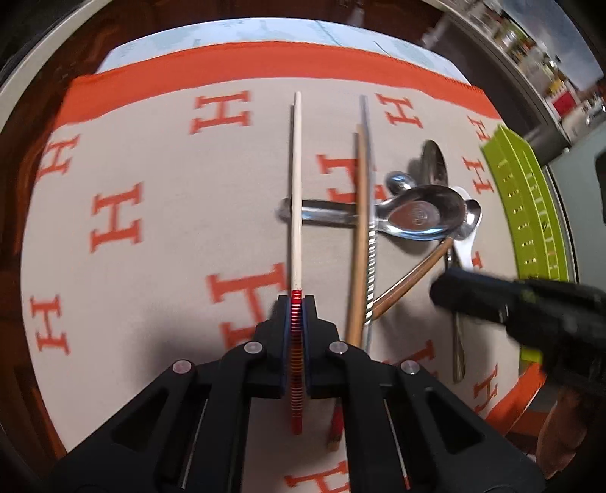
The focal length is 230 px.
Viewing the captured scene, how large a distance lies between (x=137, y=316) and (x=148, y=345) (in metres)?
0.02

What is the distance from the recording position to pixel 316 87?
190 millimetres

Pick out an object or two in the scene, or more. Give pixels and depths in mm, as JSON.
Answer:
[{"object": "white chopstick", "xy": [296, 190], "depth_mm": 149}, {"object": "beige cloth", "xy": [152, 266], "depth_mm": 126}, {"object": "brown chopstick", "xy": [360, 228], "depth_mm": 151}]

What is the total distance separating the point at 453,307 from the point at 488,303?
20 millimetres

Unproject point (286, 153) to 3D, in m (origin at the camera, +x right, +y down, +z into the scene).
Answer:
(-0.007, -0.062, 0.163)

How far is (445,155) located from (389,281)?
0.516 ft

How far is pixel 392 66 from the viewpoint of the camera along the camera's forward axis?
9.23 inches

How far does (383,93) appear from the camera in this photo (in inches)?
8.18

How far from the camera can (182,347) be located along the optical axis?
0.12m

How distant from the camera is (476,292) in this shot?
85mm

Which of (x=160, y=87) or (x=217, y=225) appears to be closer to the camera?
(x=217, y=225)

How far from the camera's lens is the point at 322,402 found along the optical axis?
0.12 m

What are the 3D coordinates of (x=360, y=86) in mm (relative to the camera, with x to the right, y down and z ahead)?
(66, -160, 203)

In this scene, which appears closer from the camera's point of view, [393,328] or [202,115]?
[393,328]

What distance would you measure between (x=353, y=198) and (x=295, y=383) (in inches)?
4.89

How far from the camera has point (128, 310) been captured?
0.12m

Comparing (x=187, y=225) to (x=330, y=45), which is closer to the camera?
(x=187, y=225)

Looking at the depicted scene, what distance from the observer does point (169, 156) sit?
147mm
